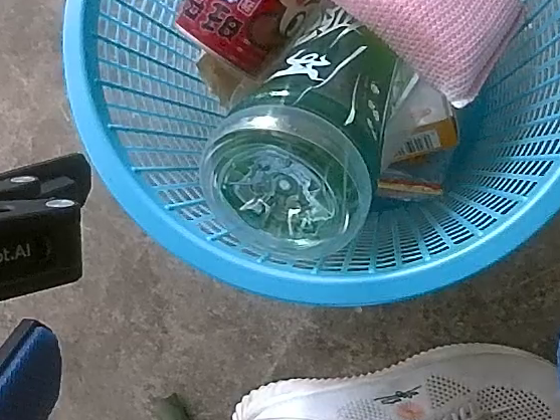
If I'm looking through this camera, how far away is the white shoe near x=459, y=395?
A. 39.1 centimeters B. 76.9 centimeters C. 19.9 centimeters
A. 39.1 centimeters
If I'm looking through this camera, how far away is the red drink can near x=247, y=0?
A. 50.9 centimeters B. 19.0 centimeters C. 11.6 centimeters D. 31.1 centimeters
D. 31.1 centimeters
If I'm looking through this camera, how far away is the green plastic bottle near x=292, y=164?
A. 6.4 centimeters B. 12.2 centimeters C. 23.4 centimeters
C. 23.4 centimeters
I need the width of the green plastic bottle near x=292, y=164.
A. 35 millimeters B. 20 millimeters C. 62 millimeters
C. 62 millimeters
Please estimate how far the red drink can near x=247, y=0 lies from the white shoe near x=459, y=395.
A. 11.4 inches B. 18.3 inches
A. 11.4 inches
